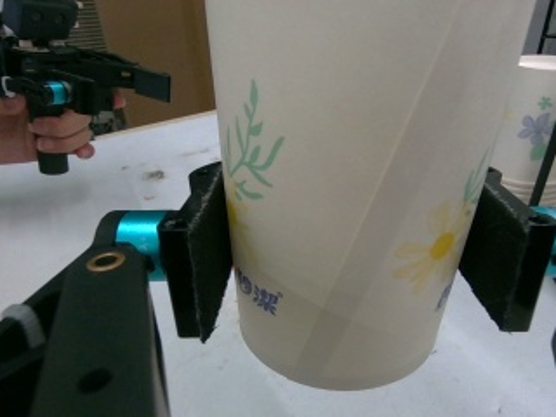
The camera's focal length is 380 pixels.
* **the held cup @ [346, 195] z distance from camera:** 6.2 cm
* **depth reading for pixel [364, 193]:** 6.2 cm
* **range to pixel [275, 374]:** 21.0 cm
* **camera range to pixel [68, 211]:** 39.3 cm
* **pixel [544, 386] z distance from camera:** 18.6 cm
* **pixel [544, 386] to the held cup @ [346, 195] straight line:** 20.3 cm
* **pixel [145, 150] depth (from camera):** 52.0 cm
